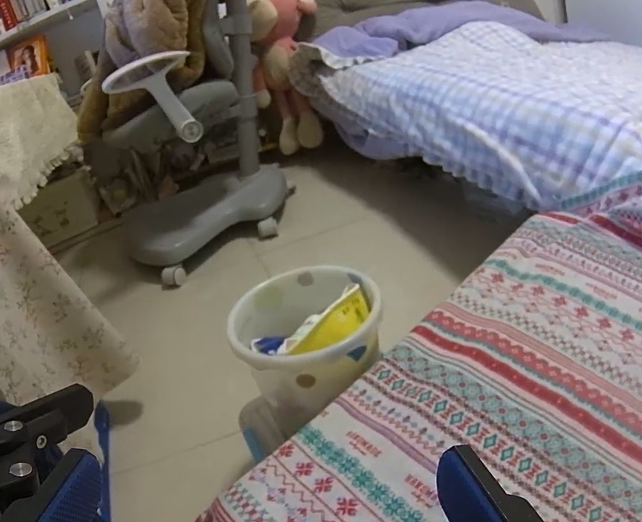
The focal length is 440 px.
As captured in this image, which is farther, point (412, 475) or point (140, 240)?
point (140, 240)

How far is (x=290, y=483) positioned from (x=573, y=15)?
3.014 metres

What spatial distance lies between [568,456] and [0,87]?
3.881 ft

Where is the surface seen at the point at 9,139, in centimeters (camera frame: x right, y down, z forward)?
(-65.8, -29.3, 76.7)

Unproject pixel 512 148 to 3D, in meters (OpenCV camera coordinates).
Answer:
(0.338, -0.205, 0.716)

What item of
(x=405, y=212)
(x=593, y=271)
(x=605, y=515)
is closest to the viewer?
(x=605, y=515)

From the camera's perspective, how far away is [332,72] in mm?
1349

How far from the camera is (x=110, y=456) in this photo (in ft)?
2.230

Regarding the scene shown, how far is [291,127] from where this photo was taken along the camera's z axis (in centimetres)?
165.3

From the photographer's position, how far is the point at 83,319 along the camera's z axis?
647mm

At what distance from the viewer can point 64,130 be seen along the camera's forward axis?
116.9 centimetres

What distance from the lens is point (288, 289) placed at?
56.2 centimetres

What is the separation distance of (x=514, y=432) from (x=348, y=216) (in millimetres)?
1044

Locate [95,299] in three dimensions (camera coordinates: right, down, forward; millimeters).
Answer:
(-648, 96, 1160)

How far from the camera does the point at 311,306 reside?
0.577 m

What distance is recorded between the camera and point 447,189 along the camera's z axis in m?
1.339

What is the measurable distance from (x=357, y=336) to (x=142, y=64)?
0.798 m

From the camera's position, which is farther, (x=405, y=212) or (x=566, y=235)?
(x=405, y=212)

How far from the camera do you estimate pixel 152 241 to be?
3.850ft

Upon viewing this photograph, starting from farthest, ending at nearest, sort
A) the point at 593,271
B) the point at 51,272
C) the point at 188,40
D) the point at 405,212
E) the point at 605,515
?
the point at 405,212 > the point at 188,40 > the point at 51,272 > the point at 593,271 > the point at 605,515

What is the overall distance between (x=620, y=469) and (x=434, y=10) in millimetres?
1651

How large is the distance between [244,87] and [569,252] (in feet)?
3.589
